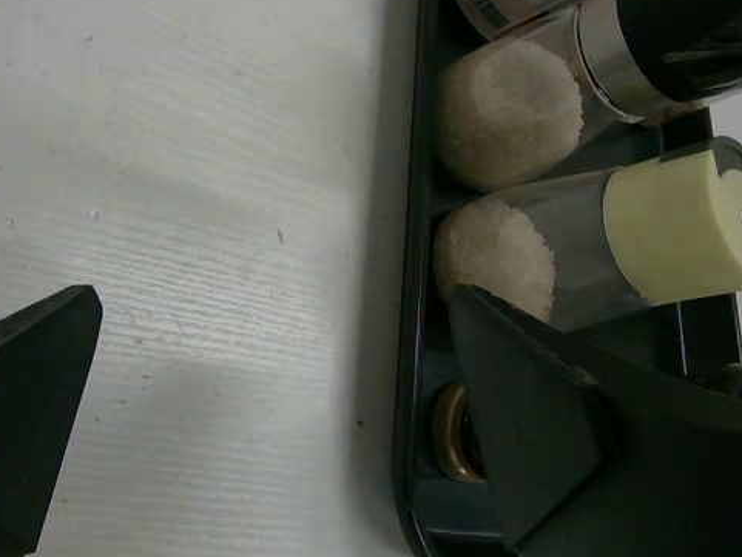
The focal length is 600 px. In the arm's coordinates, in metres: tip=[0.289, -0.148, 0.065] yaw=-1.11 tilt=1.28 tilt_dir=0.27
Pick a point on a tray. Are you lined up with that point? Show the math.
Tray: at (691, 338)
Spot straight below the gripper: (187, 331)
Gap right in the picture ≈ 0.305 m
Gap up in the picture ≈ 0.023 m
Picture right, in the arm's axes = (cos(yaw), sin(yaw)) = (cos(-1.11), sin(-1.11)) = (0.445, -0.896)
Picture up, in the arm's axes = (-sin(yaw), cos(yaw)) = (0.896, 0.445)
Move = gap right · picture right + gap up · picture up = 0.305 · (0.445, -0.896) + 0.023 · (0.896, 0.445) = (0.156, -0.263) m
New position = tip + move = (0.289, -0.148) + (0.156, -0.263) = (0.445, -0.411) m
Distance to move = √(0.156² + (-0.263)²) = 0.306 m
Lined up (within 0.02 m)? 0.306 ≥ 0.02, so no
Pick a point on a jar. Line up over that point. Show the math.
Jar: at (591, 247)
Spot straight below the gripper: (187, 331)
Gap right in the picture ≈ 0.112 m
Gap up in the picture ≈ 0.028 m
Picture right, in the arm's axes = (cos(yaw), sin(yaw)) = (cos(-1.11), sin(-1.11)) = (0.445, -0.896)
Picture up, in the arm's axes = (-sin(yaw), cos(yaw)) = (0.896, 0.445)
Move = gap right · picture right + gap up · picture up = 0.112 · (0.445, -0.896) + 0.028 · (0.896, 0.445) = (0.075, -0.088) m
New position = tip + move = (0.289, -0.148) + (0.075, -0.088) = (0.364, -0.236) m
Distance to move = √(0.075² + (-0.088)²) = 0.116 m
Already lined up (within 0.02 m)? 0.116 ≥ 0.02, so no
